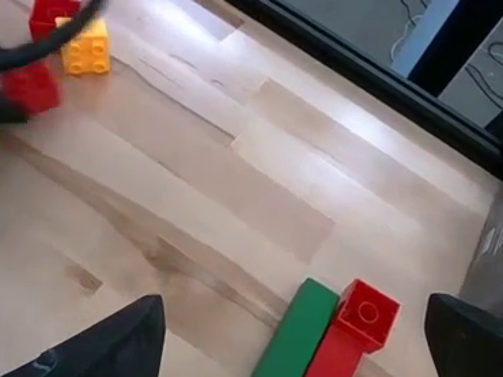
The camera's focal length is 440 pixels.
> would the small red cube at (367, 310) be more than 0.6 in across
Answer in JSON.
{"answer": true}
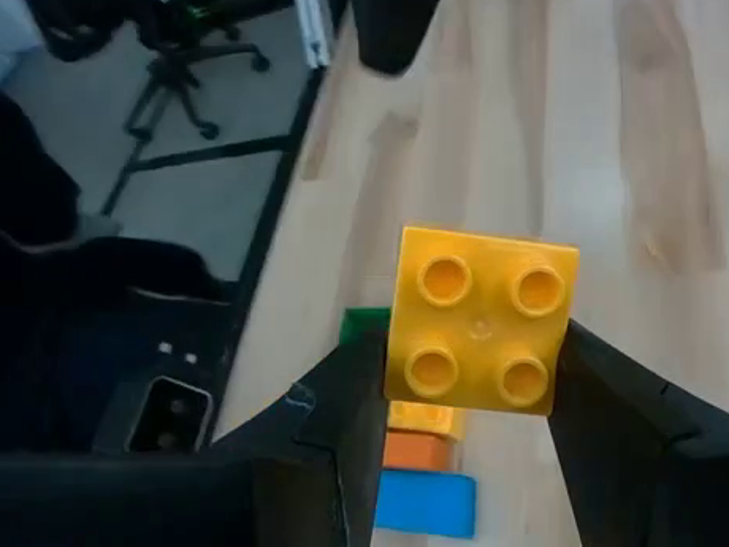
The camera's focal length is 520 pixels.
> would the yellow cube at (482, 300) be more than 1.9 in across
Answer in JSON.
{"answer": false}
